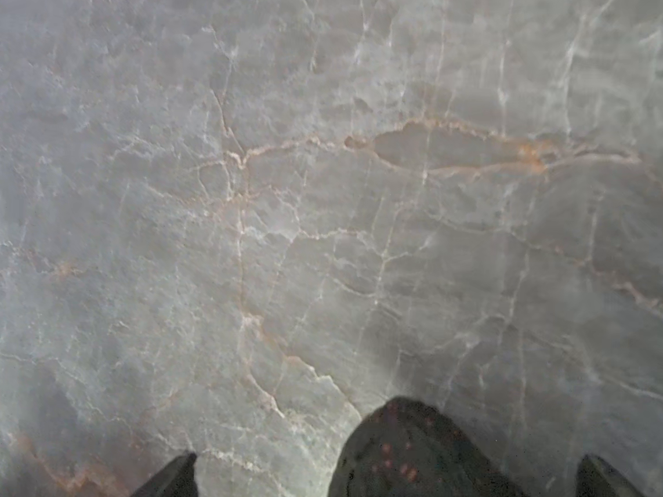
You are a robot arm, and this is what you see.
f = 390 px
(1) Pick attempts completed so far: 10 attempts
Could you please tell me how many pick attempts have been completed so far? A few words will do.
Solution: 10 attempts completed
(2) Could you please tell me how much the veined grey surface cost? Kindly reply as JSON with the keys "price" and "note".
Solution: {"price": null, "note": "The price can't be told from the photo."}
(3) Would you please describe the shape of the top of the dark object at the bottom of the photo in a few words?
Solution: Rounded, like a dome
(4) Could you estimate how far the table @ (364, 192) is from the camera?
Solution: 14.6 centimeters
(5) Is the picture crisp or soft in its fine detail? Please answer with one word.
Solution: Soft
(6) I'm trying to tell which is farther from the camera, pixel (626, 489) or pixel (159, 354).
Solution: Pixel (159, 354)
